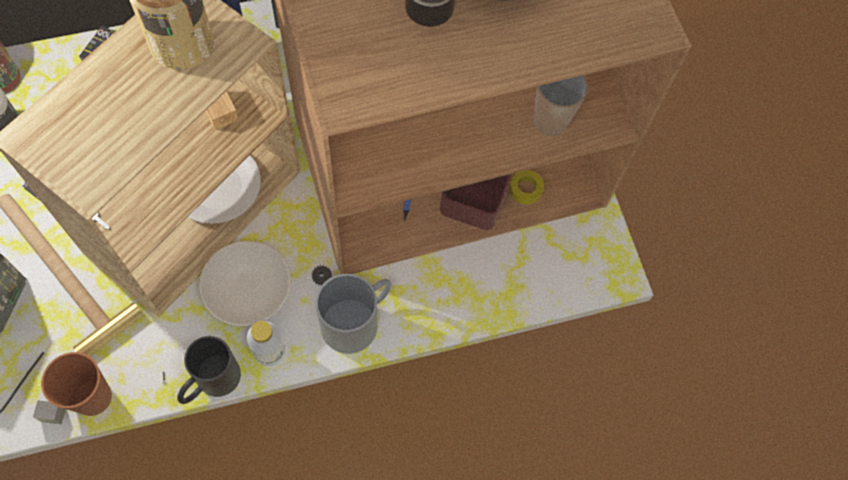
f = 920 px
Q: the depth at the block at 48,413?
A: About 4.4 ft
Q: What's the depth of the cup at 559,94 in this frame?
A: About 4.3 ft
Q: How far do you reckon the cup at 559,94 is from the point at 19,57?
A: About 3.1 ft
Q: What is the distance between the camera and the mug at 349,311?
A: About 4.7 ft
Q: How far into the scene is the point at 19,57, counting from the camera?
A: About 5.3 ft
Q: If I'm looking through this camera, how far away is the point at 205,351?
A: About 4.5 ft
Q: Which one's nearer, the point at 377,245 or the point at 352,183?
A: The point at 352,183
